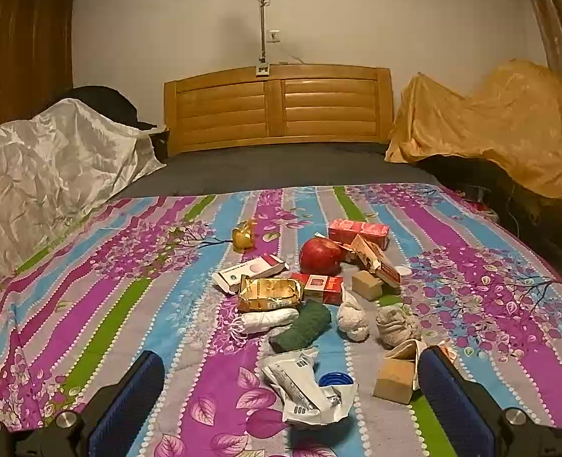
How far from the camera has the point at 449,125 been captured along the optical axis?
4.560 ft

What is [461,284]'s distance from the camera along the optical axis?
18.97 inches

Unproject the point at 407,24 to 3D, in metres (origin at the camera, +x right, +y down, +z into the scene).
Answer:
(0.839, -1.457, 1.654)

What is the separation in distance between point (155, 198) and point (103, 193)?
0.491 m

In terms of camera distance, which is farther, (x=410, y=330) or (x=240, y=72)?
(x=240, y=72)

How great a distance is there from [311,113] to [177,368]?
1.827 metres

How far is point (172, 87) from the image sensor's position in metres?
1.889

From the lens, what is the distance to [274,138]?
1952 mm

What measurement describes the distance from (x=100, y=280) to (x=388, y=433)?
2.019 feet

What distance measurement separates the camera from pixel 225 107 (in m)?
1.912

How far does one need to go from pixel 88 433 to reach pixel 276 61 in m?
2.129

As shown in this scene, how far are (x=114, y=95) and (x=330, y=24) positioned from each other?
156.2cm

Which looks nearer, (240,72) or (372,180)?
(372,180)

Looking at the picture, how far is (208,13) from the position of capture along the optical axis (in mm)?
1711

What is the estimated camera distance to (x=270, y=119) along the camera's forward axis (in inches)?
75.58

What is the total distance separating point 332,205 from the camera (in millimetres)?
927

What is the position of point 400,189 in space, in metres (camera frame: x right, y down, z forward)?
(0.437, -0.153, 1.073)

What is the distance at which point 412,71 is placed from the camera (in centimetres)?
178.0

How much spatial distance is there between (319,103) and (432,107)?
72.4cm

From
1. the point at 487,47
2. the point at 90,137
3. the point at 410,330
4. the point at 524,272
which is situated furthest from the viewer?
the point at 487,47

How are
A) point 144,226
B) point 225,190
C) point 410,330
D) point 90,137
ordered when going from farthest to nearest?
1. point 90,137
2. point 225,190
3. point 144,226
4. point 410,330

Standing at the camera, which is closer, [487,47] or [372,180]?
[372,180]

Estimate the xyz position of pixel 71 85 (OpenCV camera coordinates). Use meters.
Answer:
(-1.659, -1.202, 1.831)
